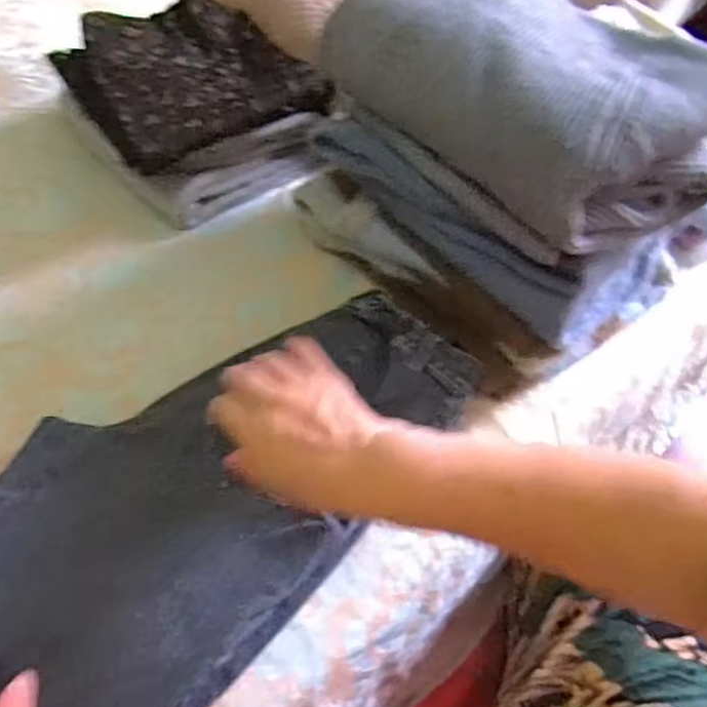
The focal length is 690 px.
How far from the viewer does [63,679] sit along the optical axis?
51.1 centimetres

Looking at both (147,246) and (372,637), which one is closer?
(372,637)

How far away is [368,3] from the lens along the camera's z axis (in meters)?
0.593

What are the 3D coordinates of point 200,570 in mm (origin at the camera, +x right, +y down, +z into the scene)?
(-122, 173, 549)

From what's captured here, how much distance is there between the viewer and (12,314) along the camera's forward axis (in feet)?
2.285

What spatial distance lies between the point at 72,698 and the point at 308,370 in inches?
11.71

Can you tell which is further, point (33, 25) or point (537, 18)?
point (33, 25)

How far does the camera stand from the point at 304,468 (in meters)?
0.442

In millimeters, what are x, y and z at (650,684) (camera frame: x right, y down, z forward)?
(239, 267, 554)

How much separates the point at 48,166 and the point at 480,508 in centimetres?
69.0

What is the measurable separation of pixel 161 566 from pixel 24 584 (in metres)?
0.105

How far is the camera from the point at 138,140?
2.295ft

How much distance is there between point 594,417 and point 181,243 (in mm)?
492

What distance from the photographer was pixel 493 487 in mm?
409

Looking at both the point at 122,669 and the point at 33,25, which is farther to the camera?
the point at 33,25

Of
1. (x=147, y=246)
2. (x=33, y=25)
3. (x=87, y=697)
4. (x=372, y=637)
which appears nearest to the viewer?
(x=87, y=697)

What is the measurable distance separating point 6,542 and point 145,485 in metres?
0.113

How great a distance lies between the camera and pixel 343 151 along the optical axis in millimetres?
678

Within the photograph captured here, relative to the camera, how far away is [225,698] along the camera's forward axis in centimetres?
51.1

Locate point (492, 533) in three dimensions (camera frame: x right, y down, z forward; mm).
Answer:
(84, 109, 419)

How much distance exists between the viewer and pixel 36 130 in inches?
34.54

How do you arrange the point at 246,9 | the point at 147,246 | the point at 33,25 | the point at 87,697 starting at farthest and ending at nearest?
1. the point at 33,25
2. the point at 246,9
3. the point at 147,246
4. the point at 87,697

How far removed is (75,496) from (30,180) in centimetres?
43.8
